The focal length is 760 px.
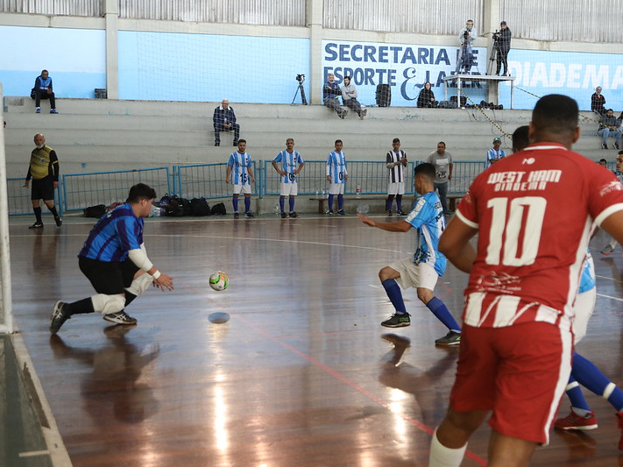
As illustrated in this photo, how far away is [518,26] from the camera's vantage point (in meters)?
29.9

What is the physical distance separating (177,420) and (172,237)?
10.3 m

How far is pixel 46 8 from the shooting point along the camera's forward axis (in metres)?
25.3

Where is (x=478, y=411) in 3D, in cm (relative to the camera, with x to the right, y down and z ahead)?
(60, 63, 270)

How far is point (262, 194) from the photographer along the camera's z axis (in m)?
20.8

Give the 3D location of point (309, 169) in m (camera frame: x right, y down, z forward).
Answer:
(-0.05, -1.83, 21.72)

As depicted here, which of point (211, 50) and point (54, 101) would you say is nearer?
point (54, 101)

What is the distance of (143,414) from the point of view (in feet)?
14.6

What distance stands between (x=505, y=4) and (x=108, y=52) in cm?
1523

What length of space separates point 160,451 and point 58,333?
3009 mm

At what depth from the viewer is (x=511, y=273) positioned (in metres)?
2.61

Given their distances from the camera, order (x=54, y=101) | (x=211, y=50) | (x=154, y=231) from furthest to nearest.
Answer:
(x=211, y=50) > (x=54, y=101) > (x=154, y=231)

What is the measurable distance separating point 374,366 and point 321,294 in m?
2.95

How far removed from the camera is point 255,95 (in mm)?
27403

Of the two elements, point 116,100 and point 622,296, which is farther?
point 116,100

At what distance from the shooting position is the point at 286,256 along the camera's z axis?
38.5 ft

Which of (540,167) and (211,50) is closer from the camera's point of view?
(540,167)

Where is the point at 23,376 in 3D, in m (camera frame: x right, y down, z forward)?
(-1.96, 0.97, 5.17)

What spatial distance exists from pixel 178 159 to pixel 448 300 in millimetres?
14578

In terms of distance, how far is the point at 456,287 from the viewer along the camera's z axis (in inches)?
355

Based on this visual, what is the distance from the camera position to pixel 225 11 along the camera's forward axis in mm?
26994

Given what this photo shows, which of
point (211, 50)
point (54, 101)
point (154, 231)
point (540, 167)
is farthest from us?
point (211, 50)

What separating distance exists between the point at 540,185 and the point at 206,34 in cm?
2553
